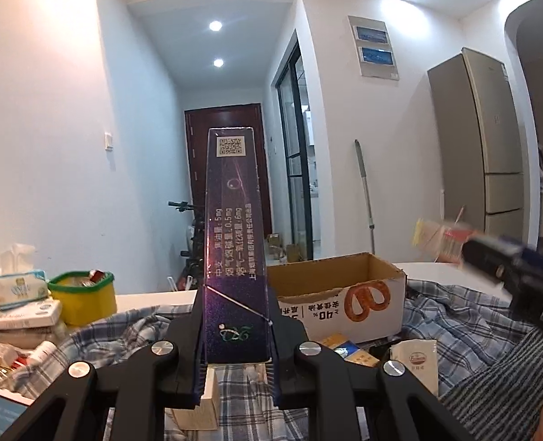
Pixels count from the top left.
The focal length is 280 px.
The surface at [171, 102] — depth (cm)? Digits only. 307.3
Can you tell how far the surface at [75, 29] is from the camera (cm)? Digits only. 77.7
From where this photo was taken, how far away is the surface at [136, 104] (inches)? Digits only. 67.4
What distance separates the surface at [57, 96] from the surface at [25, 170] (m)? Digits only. 0.361
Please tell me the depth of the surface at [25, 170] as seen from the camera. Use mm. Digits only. 595
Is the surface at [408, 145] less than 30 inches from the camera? nope
